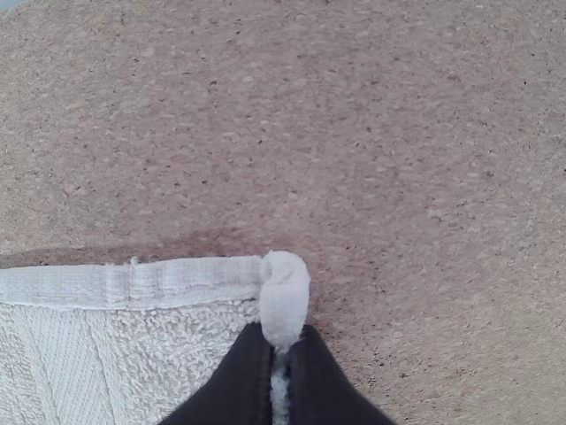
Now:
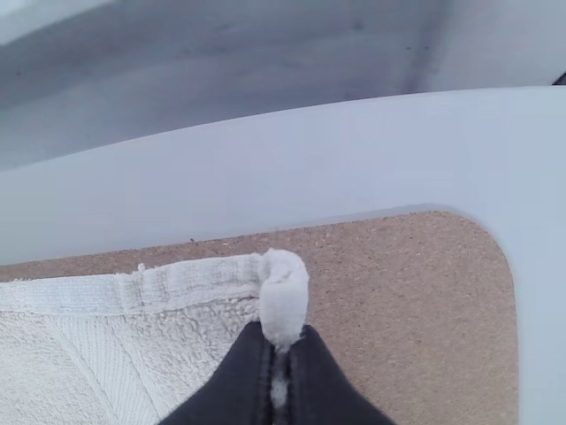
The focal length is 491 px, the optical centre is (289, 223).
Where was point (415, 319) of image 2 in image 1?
[479, 128]
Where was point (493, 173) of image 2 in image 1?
out of view
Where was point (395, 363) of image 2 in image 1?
[441, 218]
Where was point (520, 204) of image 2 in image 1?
out of view
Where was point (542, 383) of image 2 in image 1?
out of view
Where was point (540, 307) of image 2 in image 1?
out of view
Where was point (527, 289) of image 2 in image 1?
out of view
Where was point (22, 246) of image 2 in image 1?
out of view
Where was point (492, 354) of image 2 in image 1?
out of view
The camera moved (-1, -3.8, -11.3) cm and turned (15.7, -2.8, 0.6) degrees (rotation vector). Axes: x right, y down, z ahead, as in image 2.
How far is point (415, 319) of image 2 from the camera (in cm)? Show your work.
Match in image 1: (479, 128)
Lens distortion: too large to triangulate
Depth by eye ≈ 21.1 cm
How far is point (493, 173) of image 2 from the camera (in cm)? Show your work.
Match in image 1: out of view, so can't triangulate
Depth by eye ≈ 22.0 cm
